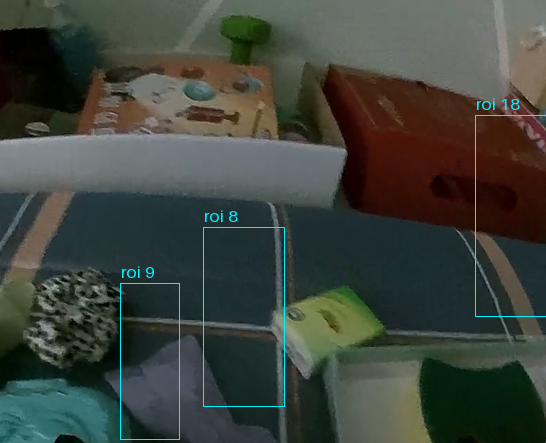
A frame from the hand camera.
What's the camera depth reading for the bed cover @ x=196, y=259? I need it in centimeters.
32.7
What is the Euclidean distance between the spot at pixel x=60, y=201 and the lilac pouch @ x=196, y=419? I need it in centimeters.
26.5
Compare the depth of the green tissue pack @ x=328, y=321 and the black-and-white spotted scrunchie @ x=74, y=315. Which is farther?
green tissue pack
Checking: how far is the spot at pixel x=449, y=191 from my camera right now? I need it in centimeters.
51.3
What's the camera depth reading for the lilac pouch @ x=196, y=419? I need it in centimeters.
19.5
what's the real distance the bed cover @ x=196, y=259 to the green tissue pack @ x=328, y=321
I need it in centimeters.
11.7
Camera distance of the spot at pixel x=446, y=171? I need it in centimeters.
50.2
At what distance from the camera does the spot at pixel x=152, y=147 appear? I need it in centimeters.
40.3
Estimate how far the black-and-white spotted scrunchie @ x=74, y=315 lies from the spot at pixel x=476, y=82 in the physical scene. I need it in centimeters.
74.4
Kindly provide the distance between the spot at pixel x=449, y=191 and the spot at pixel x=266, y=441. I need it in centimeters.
41.6
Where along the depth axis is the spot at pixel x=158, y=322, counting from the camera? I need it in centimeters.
27.4
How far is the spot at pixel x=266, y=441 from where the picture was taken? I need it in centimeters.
20.2
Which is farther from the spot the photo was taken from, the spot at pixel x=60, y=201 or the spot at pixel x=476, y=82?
spot at pixel x=476, y=82
